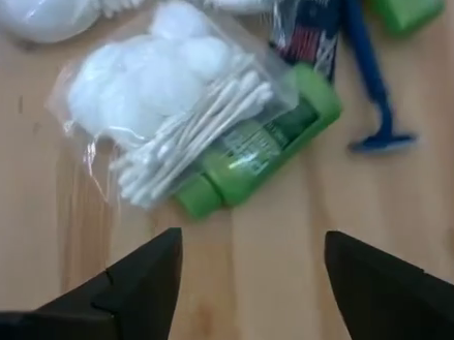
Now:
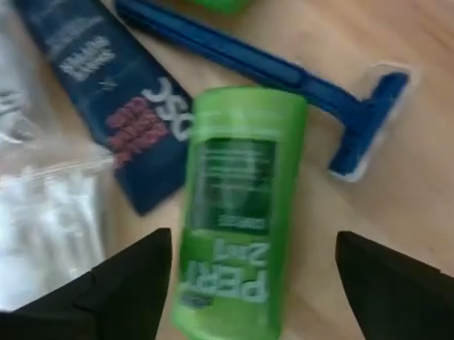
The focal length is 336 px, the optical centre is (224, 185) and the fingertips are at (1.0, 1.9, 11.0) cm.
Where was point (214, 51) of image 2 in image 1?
[358, 53]
